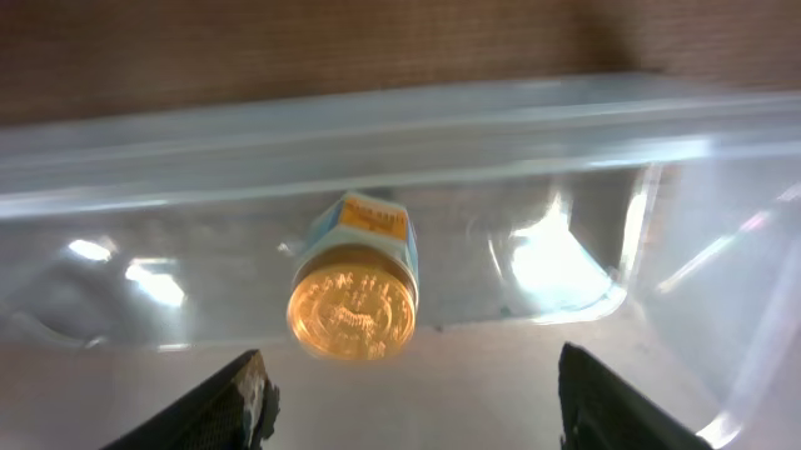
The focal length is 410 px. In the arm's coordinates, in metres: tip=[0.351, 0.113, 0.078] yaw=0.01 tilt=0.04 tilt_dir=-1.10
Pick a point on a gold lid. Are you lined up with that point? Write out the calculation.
Gold lid: at (352, 313)
Spot straight below the gripper: (395, 296)
Offset right in the image ≈ -0.013 m
Offset up in the image ≈ -0.006 m
Image right, in the arm's axes = (cos(yaw), sin(yaw)) = (cos(0.01), sin(0.01)) = (1.000, 0.010)
Image up, in the arm's axes = (-sin(yaw), cos(yaw)) = (-0.010, 1.000)
Move = offset right · image right + offset up · image up = -0.013 · (1.000, 0.010) + (-0.006) · (-0.010, 1.000) = (-0.013, -0.006) m
Target = tip + move = (0.351, 0.113) + (-0.013, -0.006) = (0.338, 0.107) m
Distance to move = √((-0.013)² + (-0.006)²) = 0.014 m
Lined up (within 0.02 m)? 0.014 < 0.02, so yes
